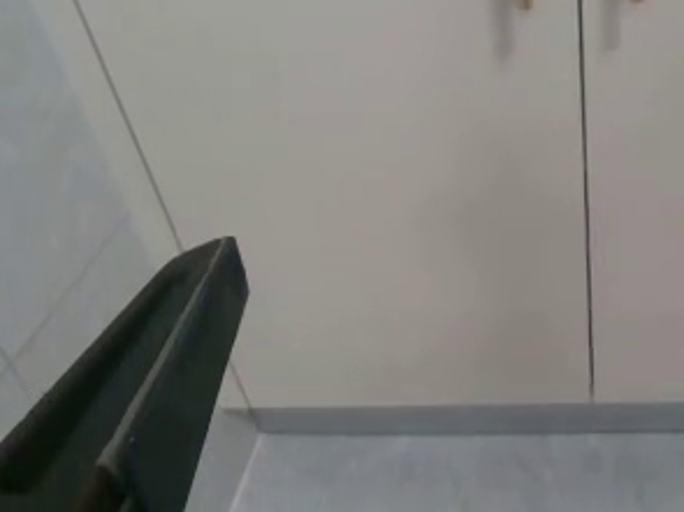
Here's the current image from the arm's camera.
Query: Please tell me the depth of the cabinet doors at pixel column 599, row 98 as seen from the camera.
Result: Approx. 61.1 cm.
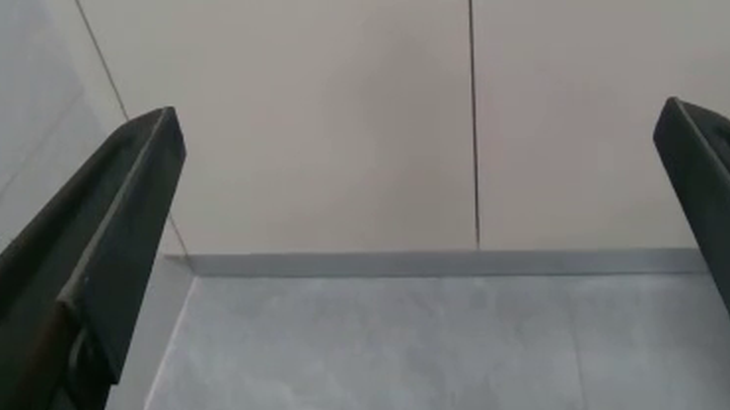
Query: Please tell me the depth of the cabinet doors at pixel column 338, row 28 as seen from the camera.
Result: Approx. 65.5 cm.
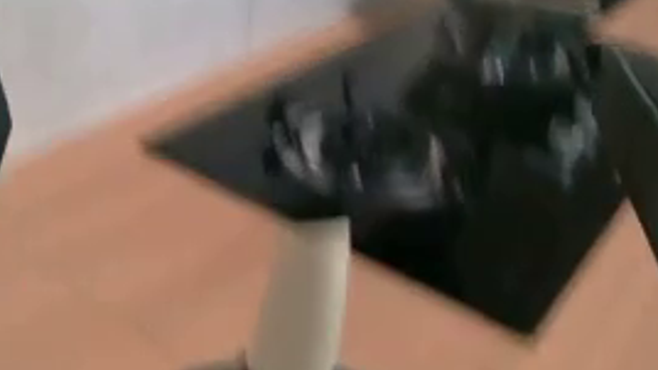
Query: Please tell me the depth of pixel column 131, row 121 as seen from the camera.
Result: Approx. 92.6 cm.
